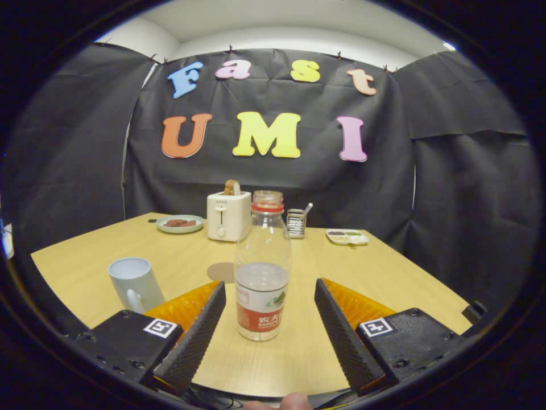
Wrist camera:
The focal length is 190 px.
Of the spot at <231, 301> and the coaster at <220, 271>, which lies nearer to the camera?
spot at <231, 301>

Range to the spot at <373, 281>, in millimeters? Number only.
357

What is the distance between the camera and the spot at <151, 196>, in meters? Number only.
0.964

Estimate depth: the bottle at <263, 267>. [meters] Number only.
0.164

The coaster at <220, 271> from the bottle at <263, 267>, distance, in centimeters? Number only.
25.4

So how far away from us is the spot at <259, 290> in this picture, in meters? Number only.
0.163

